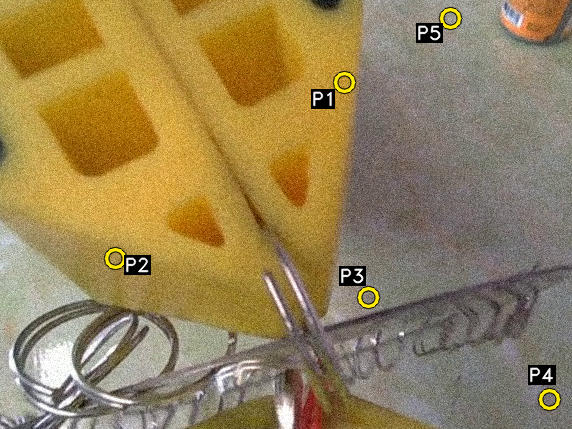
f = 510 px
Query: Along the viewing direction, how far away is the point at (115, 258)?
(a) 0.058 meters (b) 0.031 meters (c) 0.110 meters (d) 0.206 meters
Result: a
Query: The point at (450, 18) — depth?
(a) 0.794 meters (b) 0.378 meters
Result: b
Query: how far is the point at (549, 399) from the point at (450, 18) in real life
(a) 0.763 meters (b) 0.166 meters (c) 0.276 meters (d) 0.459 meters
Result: c
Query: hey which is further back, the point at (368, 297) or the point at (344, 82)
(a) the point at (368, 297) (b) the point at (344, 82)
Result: a
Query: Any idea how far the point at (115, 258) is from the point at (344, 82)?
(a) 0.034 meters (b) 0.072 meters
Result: a
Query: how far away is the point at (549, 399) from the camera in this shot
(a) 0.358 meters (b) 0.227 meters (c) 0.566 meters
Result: b
